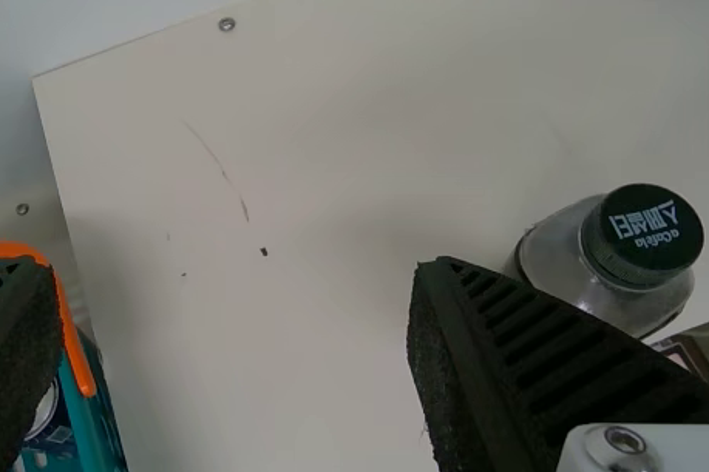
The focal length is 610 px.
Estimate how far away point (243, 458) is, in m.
0.367
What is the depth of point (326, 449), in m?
0.364
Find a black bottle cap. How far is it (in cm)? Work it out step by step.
Location: (643, 232)
Edge pixels: (603, 275), (681, 197)
Size in the image = sqrt((681 - 603)**2 + (275 - 197)**2) = 110 px
Physical size ~ 4.2 cm
Distance = focal length * physical size / size in the image = 610 * 4.2 / 110 = 23.3 cm
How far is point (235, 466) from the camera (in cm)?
36.6
